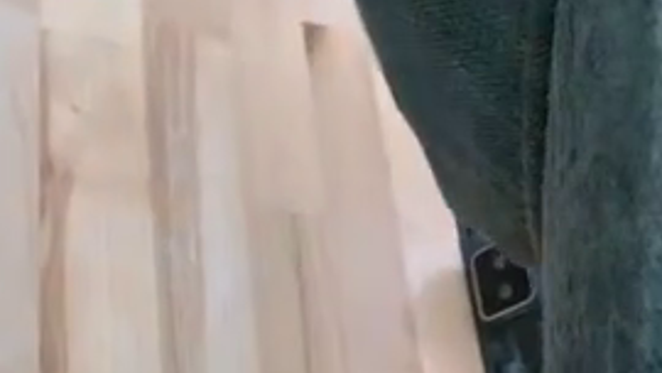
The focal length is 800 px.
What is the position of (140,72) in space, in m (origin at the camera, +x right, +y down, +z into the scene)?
(-0.091, -0.055, 0.424)

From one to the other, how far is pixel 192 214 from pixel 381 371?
0.398 feet

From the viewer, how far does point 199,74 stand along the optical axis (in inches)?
17.38

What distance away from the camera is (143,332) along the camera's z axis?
1.172 ft

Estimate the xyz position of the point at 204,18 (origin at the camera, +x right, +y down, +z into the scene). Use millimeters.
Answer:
(-65, -89, 461)

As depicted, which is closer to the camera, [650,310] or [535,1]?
[650,310]

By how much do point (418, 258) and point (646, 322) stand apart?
1.288 ft

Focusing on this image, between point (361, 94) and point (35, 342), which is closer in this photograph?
point (35, 342)

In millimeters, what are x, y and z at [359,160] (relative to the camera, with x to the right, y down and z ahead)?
(18, -14, 469)

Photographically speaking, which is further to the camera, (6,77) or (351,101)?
(351,101)

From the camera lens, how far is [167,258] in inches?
14.99

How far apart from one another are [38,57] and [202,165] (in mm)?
85

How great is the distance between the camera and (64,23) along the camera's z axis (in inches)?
16.39

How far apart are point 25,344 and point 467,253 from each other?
24.7cm

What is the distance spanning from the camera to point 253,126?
0.44m

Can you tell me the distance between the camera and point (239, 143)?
0.43 meters

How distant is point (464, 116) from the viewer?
0.356ft

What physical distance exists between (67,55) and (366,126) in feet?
0.54

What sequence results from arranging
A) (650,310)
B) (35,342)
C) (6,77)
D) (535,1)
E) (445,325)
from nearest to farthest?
(650,310) < (535,1) < (35,342) < (6,77) < (445,325)

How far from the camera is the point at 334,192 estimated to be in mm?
449

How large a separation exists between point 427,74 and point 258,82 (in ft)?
1.16

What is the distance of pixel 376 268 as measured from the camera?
1.433 ft

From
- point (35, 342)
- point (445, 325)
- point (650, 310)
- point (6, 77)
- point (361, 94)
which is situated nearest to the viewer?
point (650, 310)
